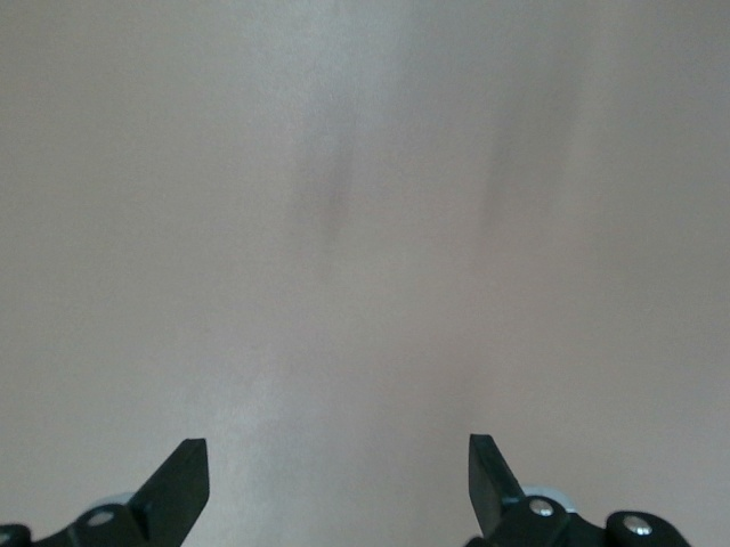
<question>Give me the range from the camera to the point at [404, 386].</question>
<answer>Approx. 28.8 centimeters.</answer>
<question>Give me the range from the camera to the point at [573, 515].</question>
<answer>Approx. 10.2 centimeters.</answer>
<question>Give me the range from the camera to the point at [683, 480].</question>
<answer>Approx. 30.8 centimeters.</answer>
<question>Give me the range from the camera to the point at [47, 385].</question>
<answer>Approx. 27.4 centimeters.</answer>
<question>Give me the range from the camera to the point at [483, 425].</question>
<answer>Approx. 29.4 centimeters.</answer>
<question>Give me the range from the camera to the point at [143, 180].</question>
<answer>Approx. 26.3 centimeters.</answer>
